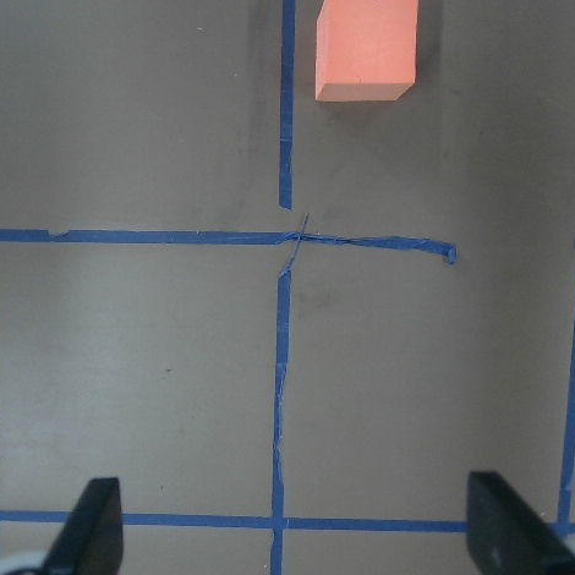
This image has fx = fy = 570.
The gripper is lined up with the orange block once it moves 6.3 centimeters to the right and 20.3 centimeters up.
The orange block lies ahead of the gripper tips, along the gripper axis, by 23.6 centimeters.
